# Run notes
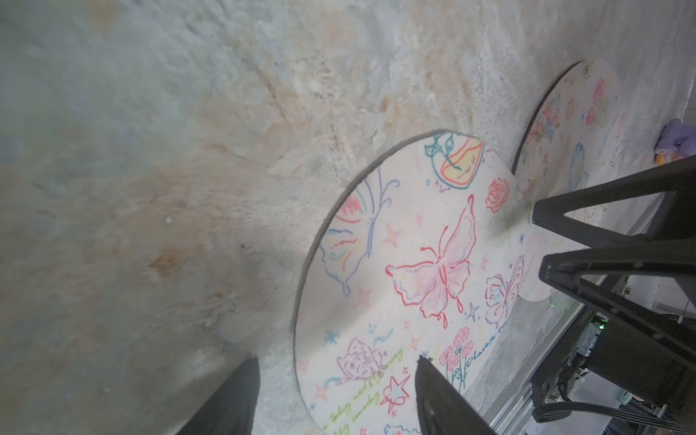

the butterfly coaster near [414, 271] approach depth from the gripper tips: 1.5 inches
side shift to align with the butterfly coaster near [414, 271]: right 1.5 inches
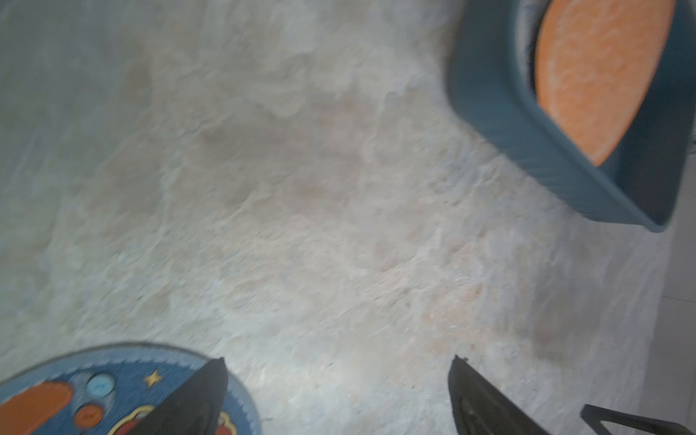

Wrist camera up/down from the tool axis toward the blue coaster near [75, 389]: down
